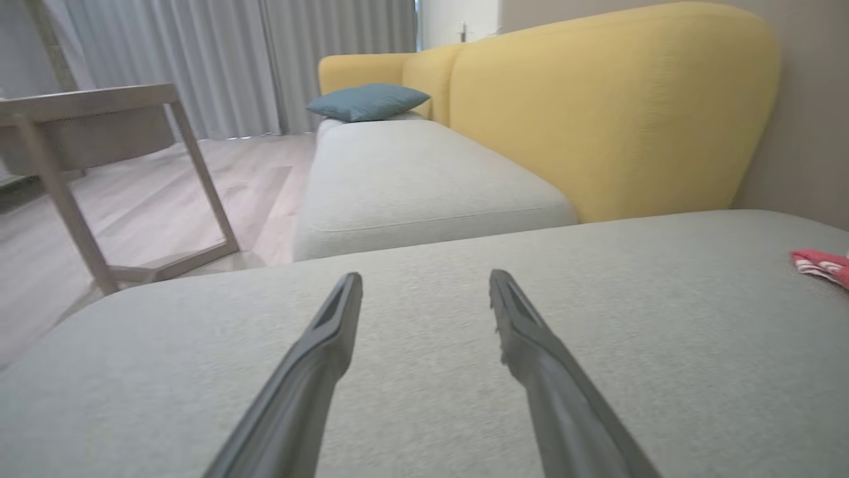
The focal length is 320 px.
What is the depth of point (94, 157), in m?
0.688
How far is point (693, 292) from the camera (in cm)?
29.4
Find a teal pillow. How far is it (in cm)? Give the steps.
Location: (373, 101)
Edge pixels: (307, 106), (429, 98)
Size in the image = sqrt((429 - 307)^2 + (106 - 98)^2) = 122 px
Physical size ≈ 63.5 cm
Depth = focal length * physical size / size in the image = 320 * 63.5 / 122 = 166.6 cm
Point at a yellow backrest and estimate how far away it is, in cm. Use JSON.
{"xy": [620, 98], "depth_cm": 56.2}
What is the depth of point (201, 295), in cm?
34.0
